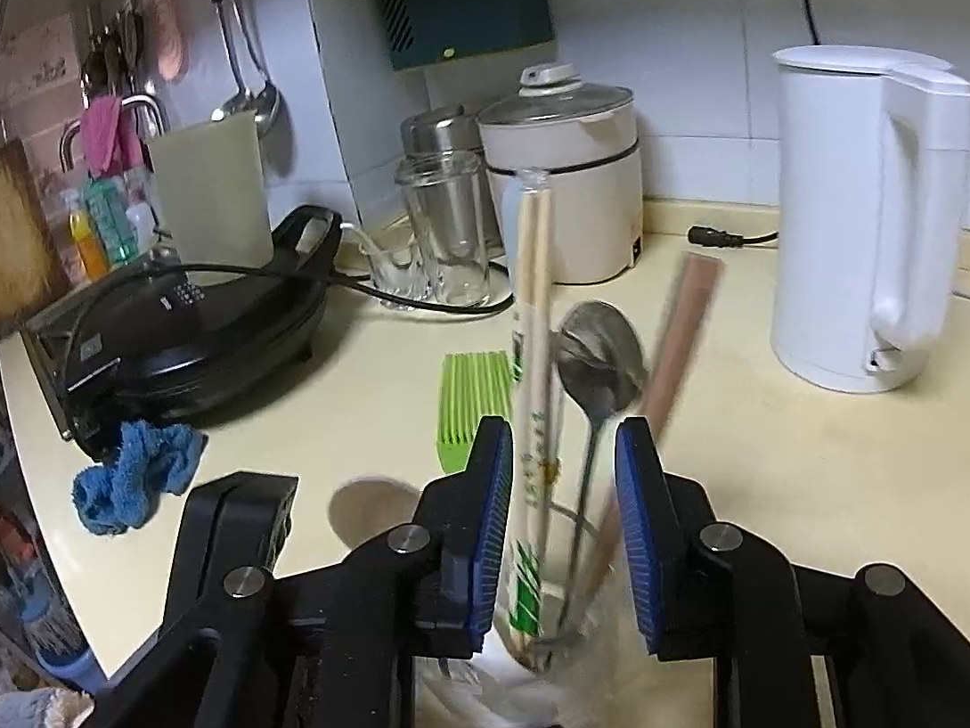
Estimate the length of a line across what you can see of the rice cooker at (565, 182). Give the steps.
True size ≈ 23.2 cm
Edges: (549, 63), (579, 284)
Size in pixels = √((579 - 549)² + (284 - 63)²) = 223 px
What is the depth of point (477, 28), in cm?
57.6
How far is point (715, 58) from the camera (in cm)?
54.3
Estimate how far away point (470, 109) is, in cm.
70.6
